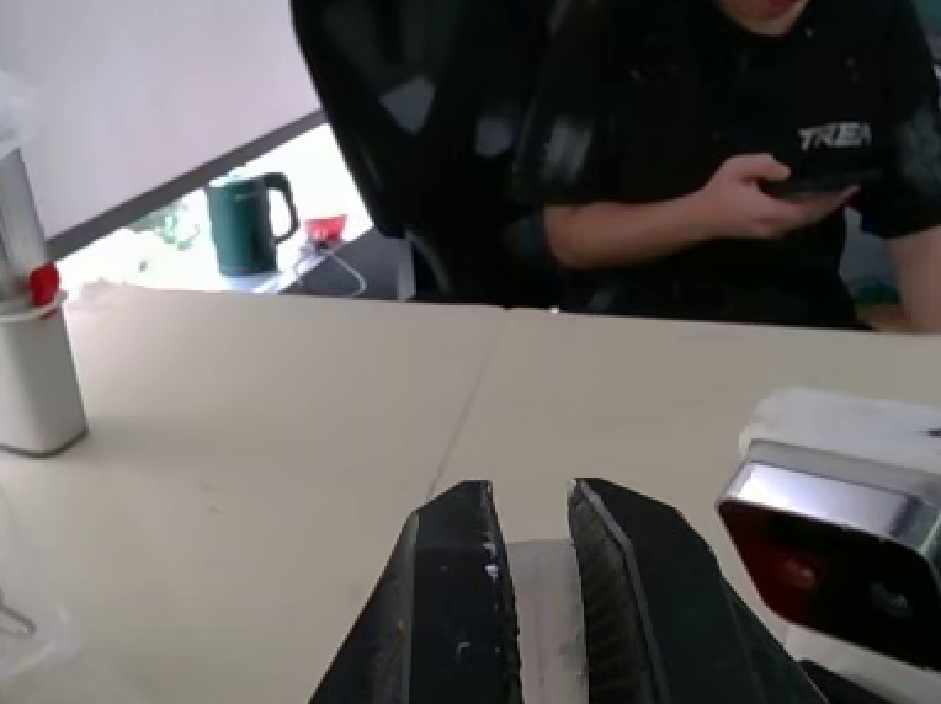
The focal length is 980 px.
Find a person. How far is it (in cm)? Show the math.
Pixel: (759, 97)
Edge pixels: (540, 92), (939, 92)
Size in the image = 939 - 540 = 399 px
True size ≈ 43.7 cm
Distance from the camera = focal length * true size / size in the image = 980 * 43.7 / 399 = 107.3 cm
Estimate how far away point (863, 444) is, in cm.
16.3
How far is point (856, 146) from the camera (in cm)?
105.9
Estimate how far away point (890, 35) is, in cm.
104.3
